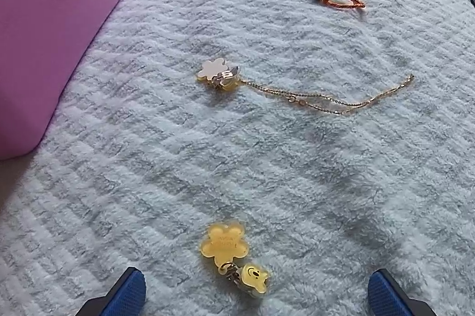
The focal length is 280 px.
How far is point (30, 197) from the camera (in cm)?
13.6
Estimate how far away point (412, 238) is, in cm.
12.1
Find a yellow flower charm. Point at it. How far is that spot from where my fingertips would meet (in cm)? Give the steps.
Where the fingertips would meet: pixel (256, 265), depth ≈ 13.1 cm
Yellow flower charm: pixel (225, 244), depth ≈ 11.9 cm
Forward = object depth − fingertip depth = 11.9 − 13.1 = -1.2 cm
Right of the fingertips ≈ -1.4 cm
Down from the fingertips ≈ -1.2 cm
Distance = √(forward² + right² + down²) = √((-1.2)² + (-1.4)² + (-1.2)²) = 2.2 cm
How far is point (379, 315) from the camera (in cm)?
9.9
